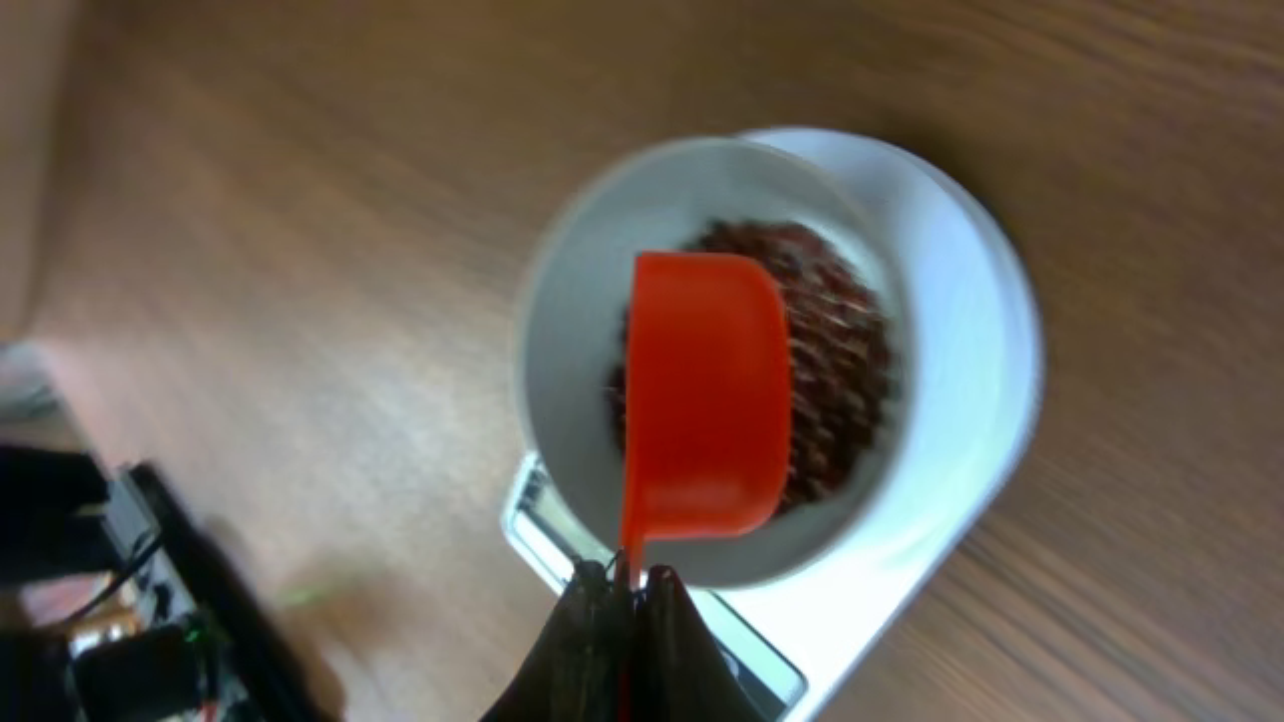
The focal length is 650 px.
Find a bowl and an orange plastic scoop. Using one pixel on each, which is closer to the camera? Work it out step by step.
Bowl: pixel (697, 181), depth ≈ 19.0 cm
Orange plastic scoop: pixel (707, 370), depth ≈ 13.0 cm
Comparison: 13.0 < 19.0
Closer to the camera: orange plastic scoop
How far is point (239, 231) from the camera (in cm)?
47.6
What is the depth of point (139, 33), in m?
0.571
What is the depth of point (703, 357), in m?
0.130
